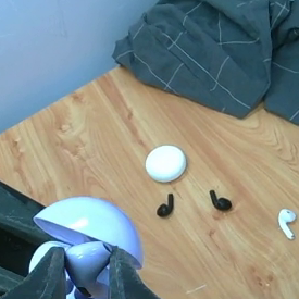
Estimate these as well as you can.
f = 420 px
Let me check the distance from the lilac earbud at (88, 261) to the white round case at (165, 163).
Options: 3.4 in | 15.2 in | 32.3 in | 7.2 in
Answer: 15.2 in
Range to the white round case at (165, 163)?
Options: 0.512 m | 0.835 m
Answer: 0.512 m
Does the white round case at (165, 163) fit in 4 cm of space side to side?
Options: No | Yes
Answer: No
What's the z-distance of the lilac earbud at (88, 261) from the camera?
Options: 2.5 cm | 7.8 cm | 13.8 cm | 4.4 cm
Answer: 13.8 cm
